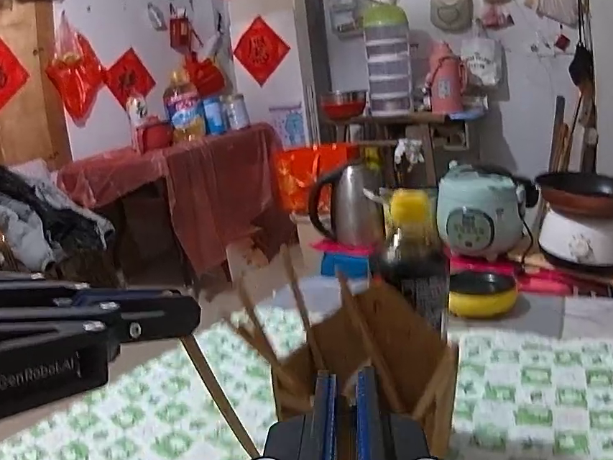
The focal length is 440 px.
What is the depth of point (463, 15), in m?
2.11
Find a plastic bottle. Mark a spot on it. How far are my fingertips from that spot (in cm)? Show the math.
Where the fingertips would meet: at (350, 393), depth ≈ 12.9 cm
Plastic bottle: at (412, 263), depth ≈ 37.5 cm
Forward = object depth − fingertip depth = 37.5 − 12.9 = 24.6 cm
Right of the fingertips ≈ 5.5 cm
Down from the fingertips ≈ -4.3 cm
Straight-line distance = √(forward² + right² + down²) = √(24.6² + 5.5² + (-4.3)²) = 25.6 cm
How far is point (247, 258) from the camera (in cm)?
232.5
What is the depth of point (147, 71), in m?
2.52
